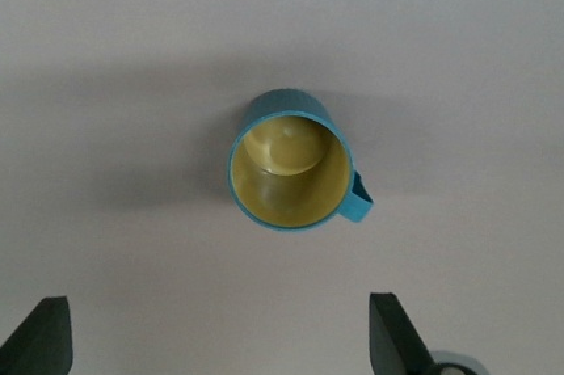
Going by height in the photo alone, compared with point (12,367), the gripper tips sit higher.
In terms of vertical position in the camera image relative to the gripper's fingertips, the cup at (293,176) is further up.
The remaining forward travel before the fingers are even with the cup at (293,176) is 25.1 cm.
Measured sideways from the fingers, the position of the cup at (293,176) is 4.5 cm right.
